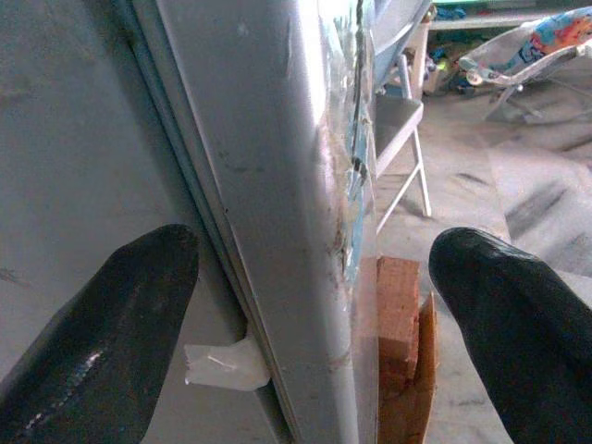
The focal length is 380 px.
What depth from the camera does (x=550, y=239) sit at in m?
1.043

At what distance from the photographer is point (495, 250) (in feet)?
0.262

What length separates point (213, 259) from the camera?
11.0cm

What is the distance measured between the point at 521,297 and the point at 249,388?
0.129m

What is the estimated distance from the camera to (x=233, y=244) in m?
0.100

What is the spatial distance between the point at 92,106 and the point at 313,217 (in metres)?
0.056

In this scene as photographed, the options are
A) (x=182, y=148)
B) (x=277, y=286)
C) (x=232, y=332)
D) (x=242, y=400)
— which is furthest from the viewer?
(x=242, y=400)

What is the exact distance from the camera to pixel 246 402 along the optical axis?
0.177 meters

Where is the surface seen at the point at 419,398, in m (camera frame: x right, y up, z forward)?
(0.248, -0.357, 0.763)

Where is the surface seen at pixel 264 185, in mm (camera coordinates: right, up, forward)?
(-8, 8, 87)

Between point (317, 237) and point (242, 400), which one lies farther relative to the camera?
point (242, 400)

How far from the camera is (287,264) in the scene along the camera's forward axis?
0.103m

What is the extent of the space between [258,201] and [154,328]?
0.036m

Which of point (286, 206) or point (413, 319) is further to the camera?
point (413, 319)

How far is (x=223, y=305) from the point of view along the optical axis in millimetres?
128

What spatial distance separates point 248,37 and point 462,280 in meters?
0.069

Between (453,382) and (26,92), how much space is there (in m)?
0.926

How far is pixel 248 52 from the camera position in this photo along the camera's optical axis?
2.73 inches

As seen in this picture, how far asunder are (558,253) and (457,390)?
0.491 metres

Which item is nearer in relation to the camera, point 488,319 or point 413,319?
point 488,319

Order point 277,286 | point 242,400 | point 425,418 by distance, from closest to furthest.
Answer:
point 277,286, point 242,400, point 425,418

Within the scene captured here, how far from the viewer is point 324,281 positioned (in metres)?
0.107

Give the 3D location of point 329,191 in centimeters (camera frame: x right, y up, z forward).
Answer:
(0.8, 0.7, 9.2)
